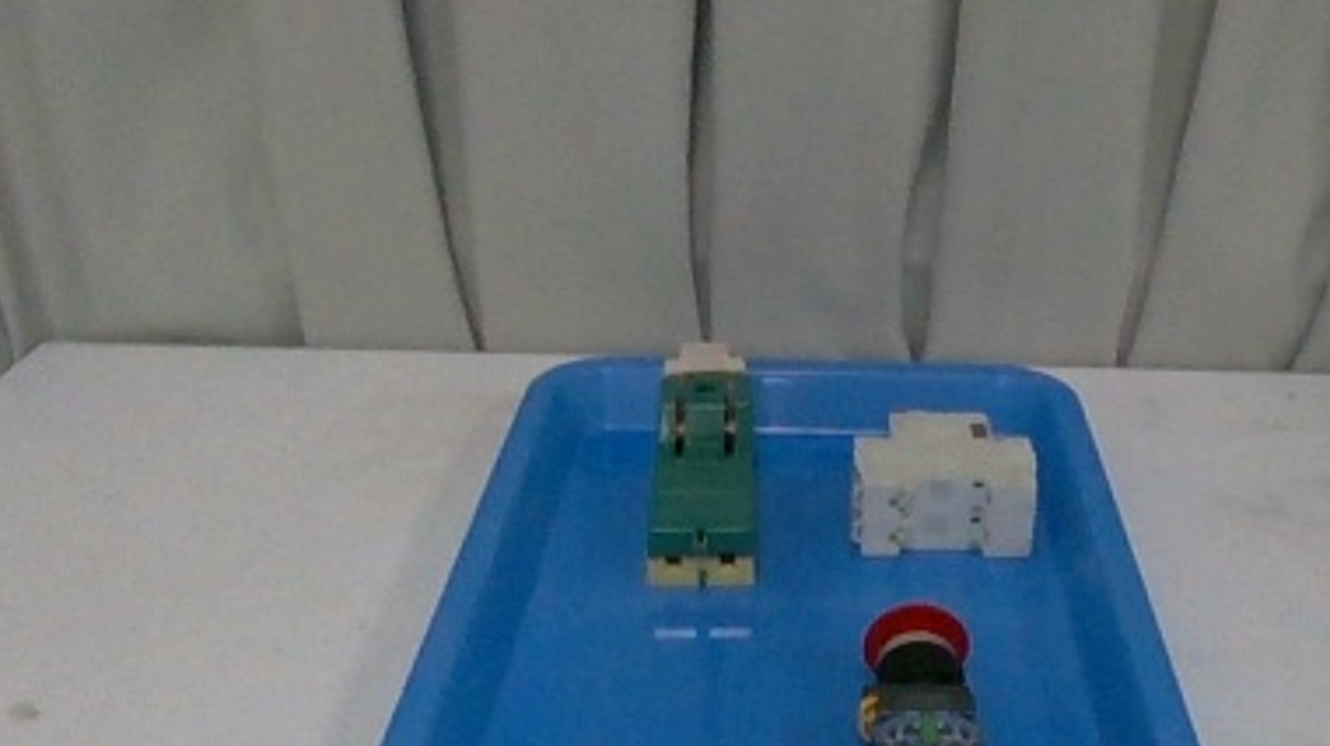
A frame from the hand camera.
the white terminal block seen at 943,481 aperture needed: 74 mm.
